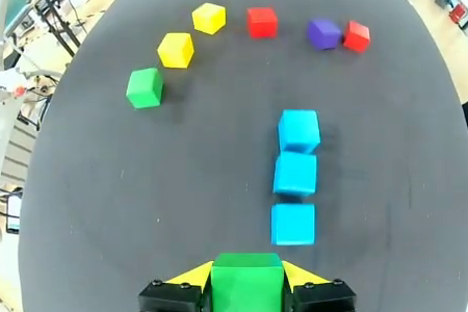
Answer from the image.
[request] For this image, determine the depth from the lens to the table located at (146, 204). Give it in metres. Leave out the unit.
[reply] 0.187
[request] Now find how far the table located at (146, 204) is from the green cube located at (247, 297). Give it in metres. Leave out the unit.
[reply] 0.150
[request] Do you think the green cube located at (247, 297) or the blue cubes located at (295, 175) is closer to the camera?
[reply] green cube
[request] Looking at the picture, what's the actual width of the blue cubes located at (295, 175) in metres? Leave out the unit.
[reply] 0.034
